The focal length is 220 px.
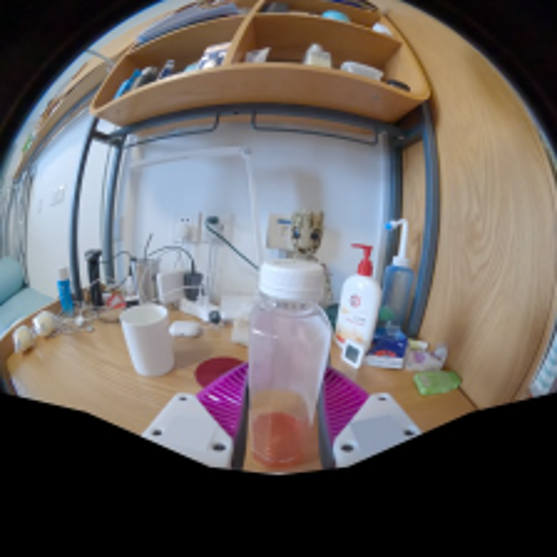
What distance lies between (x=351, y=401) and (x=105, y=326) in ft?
1.585

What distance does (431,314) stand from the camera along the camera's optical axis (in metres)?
0.355

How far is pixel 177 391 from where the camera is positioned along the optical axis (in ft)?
0.775

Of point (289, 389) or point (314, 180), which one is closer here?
point (289, 389)

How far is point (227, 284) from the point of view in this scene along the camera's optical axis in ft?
1.909

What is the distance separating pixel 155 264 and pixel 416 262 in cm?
60.5

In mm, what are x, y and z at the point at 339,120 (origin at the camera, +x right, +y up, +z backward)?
(135, 353, -379)

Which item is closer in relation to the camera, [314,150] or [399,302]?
[399,302]

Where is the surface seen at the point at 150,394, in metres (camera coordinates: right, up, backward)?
(-0.170, -0.153, -0.217)

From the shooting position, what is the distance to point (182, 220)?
540 mm

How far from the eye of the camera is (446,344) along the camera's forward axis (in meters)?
0.295

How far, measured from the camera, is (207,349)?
0.348 m

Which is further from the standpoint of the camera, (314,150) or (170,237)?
(170,237)

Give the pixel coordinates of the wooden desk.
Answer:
[100,379]

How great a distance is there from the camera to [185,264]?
1.845ft

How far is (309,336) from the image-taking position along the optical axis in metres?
0.096

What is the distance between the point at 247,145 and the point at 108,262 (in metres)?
0.554

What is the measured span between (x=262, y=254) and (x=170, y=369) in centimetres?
31.7

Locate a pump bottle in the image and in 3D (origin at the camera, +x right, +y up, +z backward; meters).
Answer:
[361, 309], at (0.137, -0.053, -0.342)
